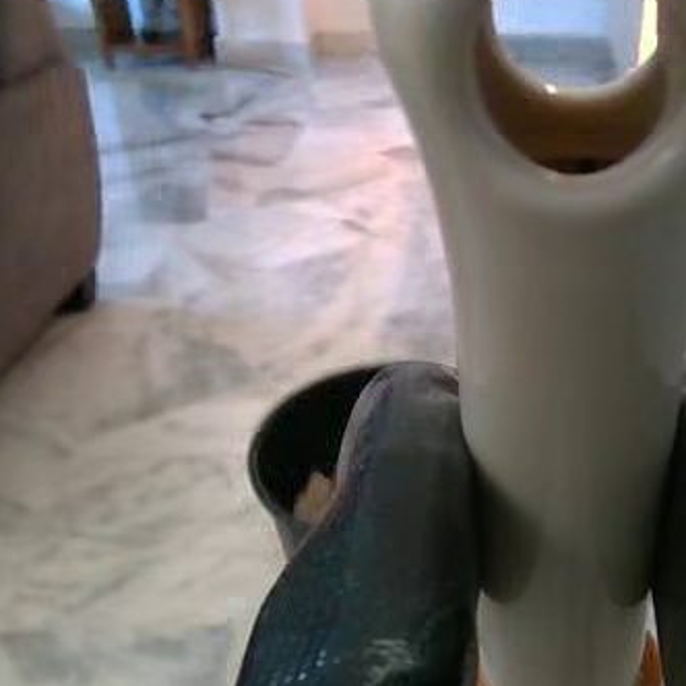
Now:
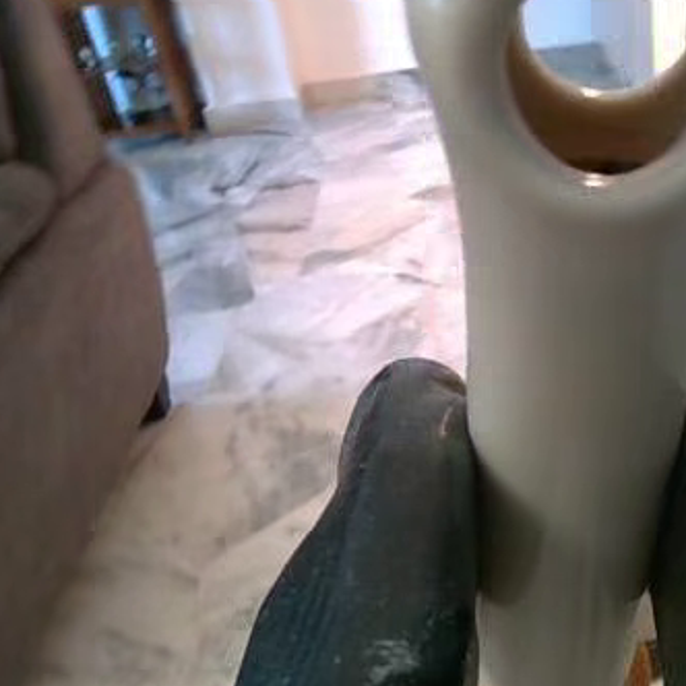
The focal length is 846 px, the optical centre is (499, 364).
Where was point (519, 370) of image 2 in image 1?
moved
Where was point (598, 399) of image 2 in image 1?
moved
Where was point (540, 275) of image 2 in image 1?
moved
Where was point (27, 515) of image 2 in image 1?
out of view
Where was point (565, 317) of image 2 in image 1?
moved
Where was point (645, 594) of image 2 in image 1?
on the gripper
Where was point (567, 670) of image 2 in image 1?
on the gripper
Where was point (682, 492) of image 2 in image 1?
on the gripper
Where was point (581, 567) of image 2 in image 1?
on the gripper
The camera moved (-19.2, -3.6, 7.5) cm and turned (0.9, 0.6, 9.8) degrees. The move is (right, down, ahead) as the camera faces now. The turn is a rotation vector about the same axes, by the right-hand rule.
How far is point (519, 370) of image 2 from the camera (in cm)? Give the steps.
In image 1: it moved, so can't triangulate
Depth: about 7.0 cm
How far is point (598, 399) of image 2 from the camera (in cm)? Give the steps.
In image 1: it moved, so can't triangulate
Depth: about 7.0 cm
